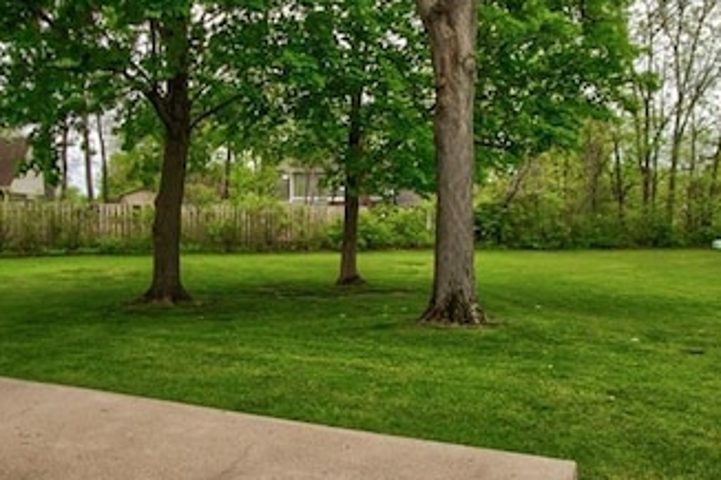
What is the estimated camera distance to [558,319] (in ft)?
25.1

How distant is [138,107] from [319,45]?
3.28 m

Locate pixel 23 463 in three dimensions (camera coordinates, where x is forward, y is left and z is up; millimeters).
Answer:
(2569, 1408, -936)

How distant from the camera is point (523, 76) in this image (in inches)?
344

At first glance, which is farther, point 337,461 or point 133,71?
point 133,71

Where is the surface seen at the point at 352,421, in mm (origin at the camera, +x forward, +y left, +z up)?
(3623, 41, -1092)

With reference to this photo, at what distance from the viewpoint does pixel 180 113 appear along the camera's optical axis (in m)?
8.27

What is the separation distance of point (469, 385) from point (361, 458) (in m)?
2.03

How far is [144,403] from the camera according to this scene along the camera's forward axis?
11.4ft

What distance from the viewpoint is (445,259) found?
23.1ft

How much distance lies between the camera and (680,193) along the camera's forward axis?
27.8m

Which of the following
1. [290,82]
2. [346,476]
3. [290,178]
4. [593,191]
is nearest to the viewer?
[346,476]

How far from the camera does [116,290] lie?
10.5 meters

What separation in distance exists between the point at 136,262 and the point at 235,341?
11651mm

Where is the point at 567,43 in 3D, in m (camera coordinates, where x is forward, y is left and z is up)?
(8.53, -2.97, 2.81)

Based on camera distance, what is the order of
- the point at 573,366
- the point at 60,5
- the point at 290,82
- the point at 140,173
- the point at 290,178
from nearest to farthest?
the point at 573,366, the point at 60,5, the point at 290,82, the point at 140,173, the point at 290,178

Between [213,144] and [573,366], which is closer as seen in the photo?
[573,366]

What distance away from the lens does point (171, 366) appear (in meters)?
5.04

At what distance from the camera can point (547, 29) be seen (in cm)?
850

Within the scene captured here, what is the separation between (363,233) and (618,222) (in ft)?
36.9

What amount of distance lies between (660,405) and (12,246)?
18.6m

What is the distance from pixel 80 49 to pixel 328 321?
13.3ft

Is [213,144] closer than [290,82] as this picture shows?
No
